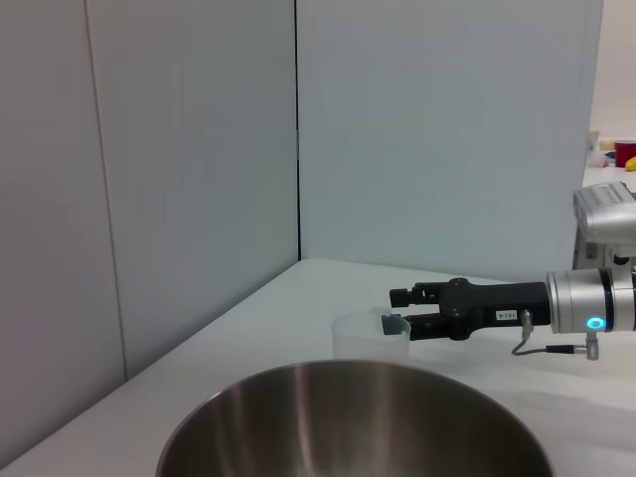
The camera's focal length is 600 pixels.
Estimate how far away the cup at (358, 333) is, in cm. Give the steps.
True size: about 7.5 cm
Opposite edges: (331, 331), (409, 337)
Apparent size = sqrt((409 - 331)^2 + (337 - 331)^2) = 78 px
Depth = focal length * true size / apparent size = 600 * 7.5 / 78 = 57.7 cm
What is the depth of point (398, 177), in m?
0.861
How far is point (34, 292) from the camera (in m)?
0.499
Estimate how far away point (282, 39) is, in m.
0.812
